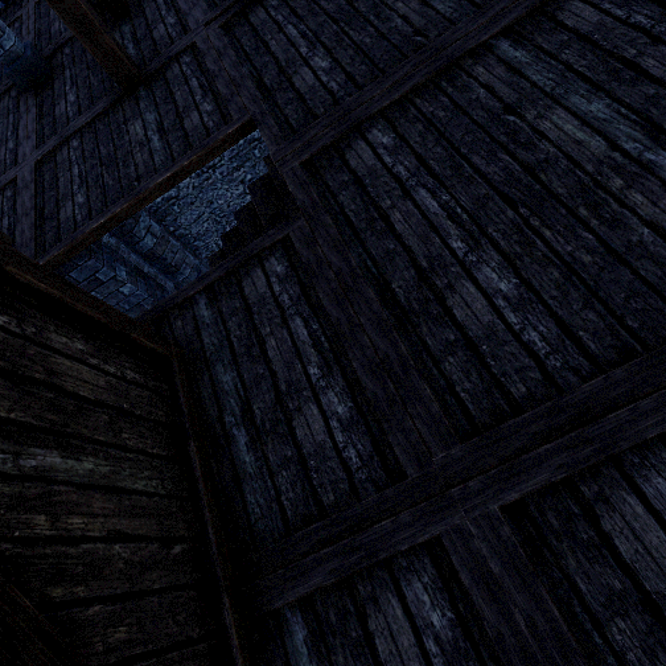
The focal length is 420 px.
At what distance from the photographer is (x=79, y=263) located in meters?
4.78

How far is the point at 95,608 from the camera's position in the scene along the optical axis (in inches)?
60.0

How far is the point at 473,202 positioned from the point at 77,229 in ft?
13.6

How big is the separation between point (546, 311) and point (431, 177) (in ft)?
4.26

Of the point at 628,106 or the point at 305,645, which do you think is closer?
the point at 305,645

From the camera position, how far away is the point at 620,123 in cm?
276

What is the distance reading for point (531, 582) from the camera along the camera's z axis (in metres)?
1.90

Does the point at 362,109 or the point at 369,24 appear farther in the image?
the point at 369,24

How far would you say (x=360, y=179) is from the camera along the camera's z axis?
11.0 feet

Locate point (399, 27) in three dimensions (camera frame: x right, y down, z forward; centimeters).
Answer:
(59, -277, 396)

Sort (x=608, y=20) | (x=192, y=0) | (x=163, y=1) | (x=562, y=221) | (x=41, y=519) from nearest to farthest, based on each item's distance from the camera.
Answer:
(x=41, y=519) < (x=562, y=221) < (x=608, y=20) < (x=192, y=0) < (x=163, y=1)

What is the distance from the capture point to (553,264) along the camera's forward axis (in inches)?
99.7

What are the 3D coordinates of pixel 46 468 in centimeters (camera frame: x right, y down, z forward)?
(-117, 55, 164)

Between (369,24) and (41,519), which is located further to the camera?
(369,24)

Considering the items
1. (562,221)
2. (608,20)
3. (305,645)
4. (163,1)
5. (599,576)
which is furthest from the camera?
(163,1)

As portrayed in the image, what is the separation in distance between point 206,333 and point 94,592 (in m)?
1.98

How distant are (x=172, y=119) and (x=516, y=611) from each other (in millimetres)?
5346

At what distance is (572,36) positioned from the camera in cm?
319

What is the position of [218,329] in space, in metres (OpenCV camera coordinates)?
(-0.89, -0.02, 3.23)

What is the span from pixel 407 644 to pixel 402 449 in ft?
2.97

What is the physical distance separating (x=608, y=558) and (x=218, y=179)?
15.5m

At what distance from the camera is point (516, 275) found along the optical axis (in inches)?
102

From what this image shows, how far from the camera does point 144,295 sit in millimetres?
5528
